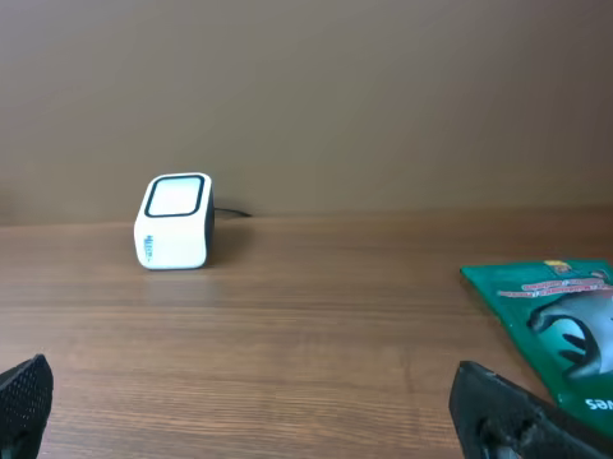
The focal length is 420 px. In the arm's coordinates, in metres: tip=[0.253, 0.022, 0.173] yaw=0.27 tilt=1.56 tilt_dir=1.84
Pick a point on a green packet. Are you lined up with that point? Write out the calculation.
Green packet: pixel (582, 324)
Where the gripper would land if lowered straight down: below the picture
Error right in the picture ≈ 0.261 m
Error up in the picture ≈ 0.207 m
Picture right, in the arm's axes = (cos(yaw), sin(yaw)) = (cos(0.27), sin(0.27)) = (0.964, 0.267)
Picture up, in the arm's axes = (-sin(yaw), cos(yaw)) = (-0.267, 0.964)
Move = error right × picture right + error up × picture up = 0.261 × (0.964, 0.267) + 0.207 × (-0.267, 0.964) = (0.196, 0.269) m
Goal = tip + move = (0.253, 0.022) + (0.196, 0.269) = (0.449, 0.291) m
Length of the move = √(0.196² + 0.269²) = 0.333 m
Lined up (within 0.02 m)? 0.333 ≥ 0.02, so no
